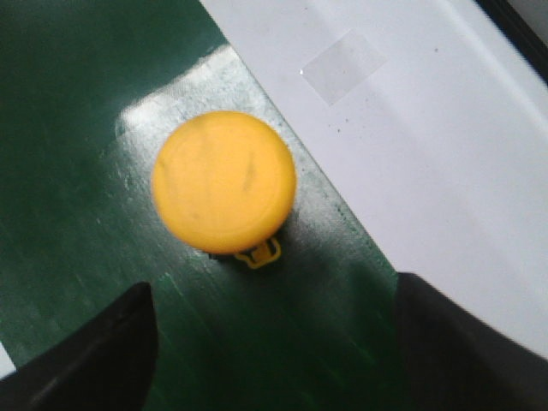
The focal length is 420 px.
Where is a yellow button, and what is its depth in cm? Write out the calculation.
Location: (225, 179)
Edge pixels: (192, 246), (256, 118)
Apparent size = √((256 - 192)² + (246 - 118)²) = 143 px
Real size ≈ 3.8 cm
Distance = focal length × real size / apparent size = 420 × 3.8 / 143 = 11.2 cm
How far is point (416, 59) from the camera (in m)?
0.273
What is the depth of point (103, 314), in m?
0.094
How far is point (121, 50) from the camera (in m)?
0.193
